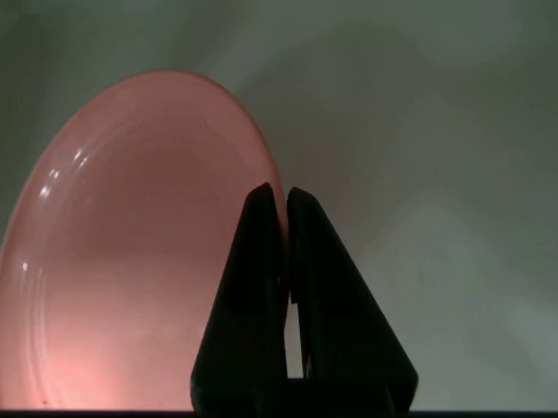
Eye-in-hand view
How far away does the spot at pixel (x=228, y=334) sit from the point where this was shot?
[a] 196 millimeters [b] 318 millimeters [c] 75 millimeters [d] 121 millimeters
[c]

How far away does the spot at pixel (x=12, y=317) sit from the point where this was shot?
[a] 802 millimeters [b] 481 millimeters [c] 289 millimeters [d] 173 millimeters
[d]

How far away does the spot at pixel (x=379, y=119) sit from the point where this was shot?
[a] 108 millimeters [b] 221 millimeters [c] 26 millimeters [d] 53 millimeters
[b]

How far away does the spot at pixel (x=508, y=125) sit from the point where this was shot?
[a] 79 millimeters [b] 303 millimeters [c] 194 millimeters [d] 124 millimeters
[c]

How far away does the spot at pixel (x=348, y=194) sit from the point where this was shot?
[a] 120 millimeters [b] 44 millimeters [c] 73 millimeters [d] 199 millimeters
[d]

How far away does the spot at pixel (x=374, y=76) sit from the point where this was shot?
[a] 124 millimeters [b] 918 millimeters [c] 471 millimeters [d] 241 millimeters
[d]

Depth to the spot at pixel (x=4, y=85), please.
[a] 50 millimeters [b] 396 millimeters [c] 99 millimeters [d] 198 millimeters
[b]

